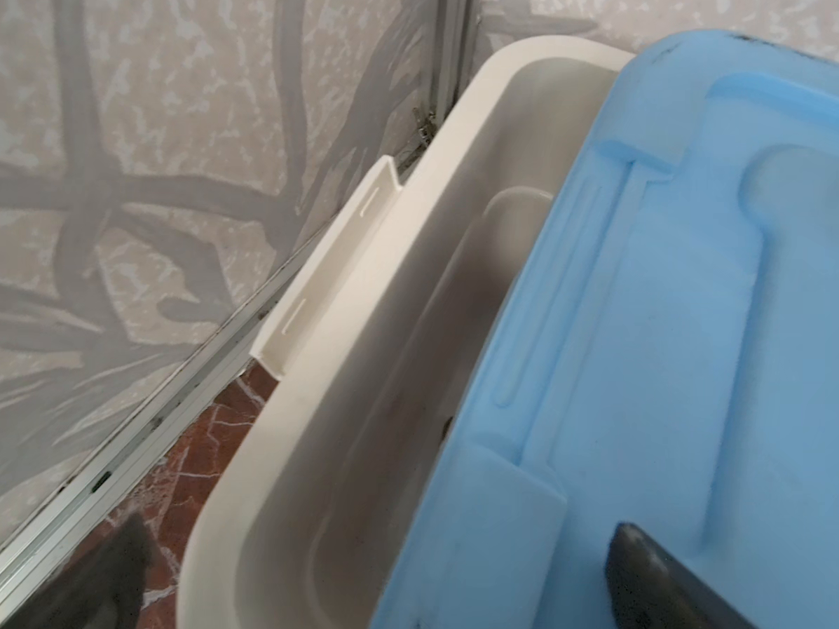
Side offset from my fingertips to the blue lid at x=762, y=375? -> right: 3.9in
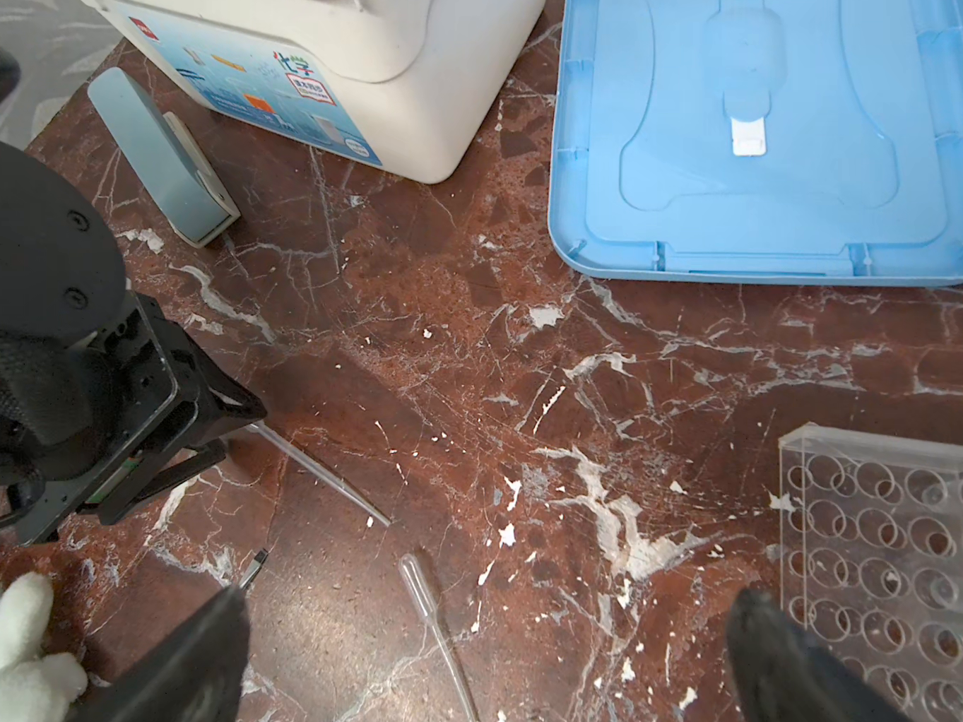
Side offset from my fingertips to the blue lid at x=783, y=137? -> right: 7.7in
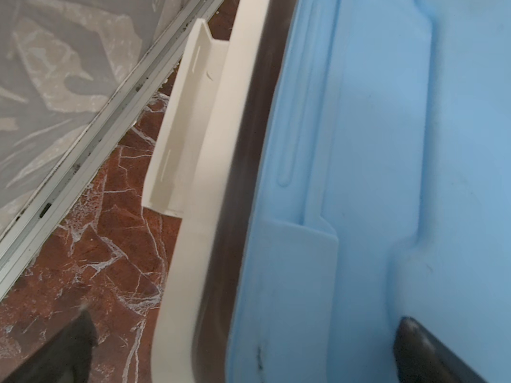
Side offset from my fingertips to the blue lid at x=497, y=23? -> right: 4.2in
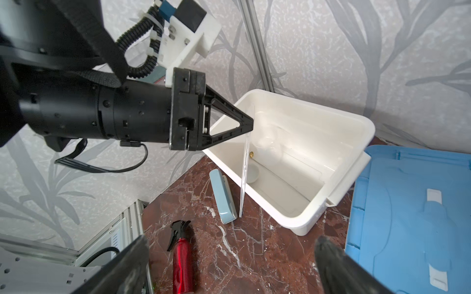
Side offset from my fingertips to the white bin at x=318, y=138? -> right: 8.8in
